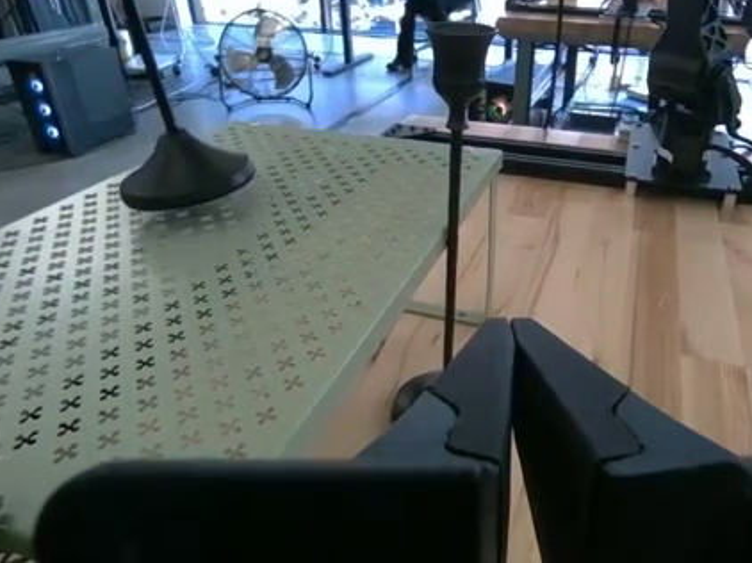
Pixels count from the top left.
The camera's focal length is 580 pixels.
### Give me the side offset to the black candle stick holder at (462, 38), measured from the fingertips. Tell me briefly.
Close to 1.0 cm left.

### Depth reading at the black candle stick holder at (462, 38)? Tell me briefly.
26.1 cm, roughly.

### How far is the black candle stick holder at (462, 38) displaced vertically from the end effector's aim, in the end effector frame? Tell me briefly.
A correction of 5.6 cm up.

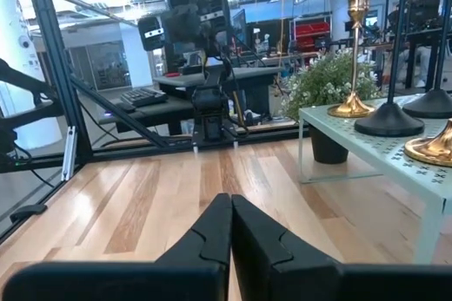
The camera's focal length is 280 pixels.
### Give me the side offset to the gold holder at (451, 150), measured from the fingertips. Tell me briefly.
Close to 18.9 cm right.

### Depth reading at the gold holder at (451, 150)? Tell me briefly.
22.5 cm, roughly.

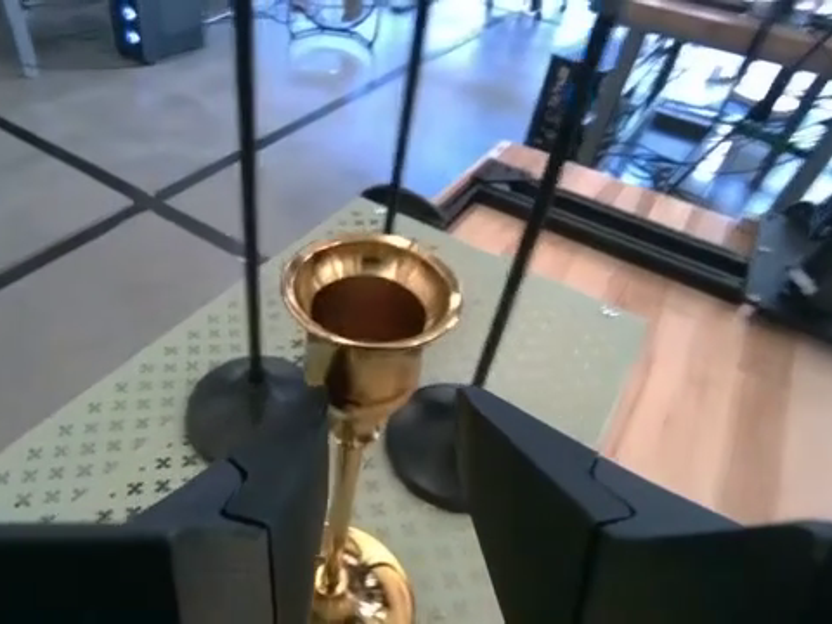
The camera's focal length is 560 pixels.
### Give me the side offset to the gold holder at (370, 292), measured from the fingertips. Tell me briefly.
Close to 0.5 cm left.

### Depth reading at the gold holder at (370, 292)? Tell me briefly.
10.7 cm, roughly.

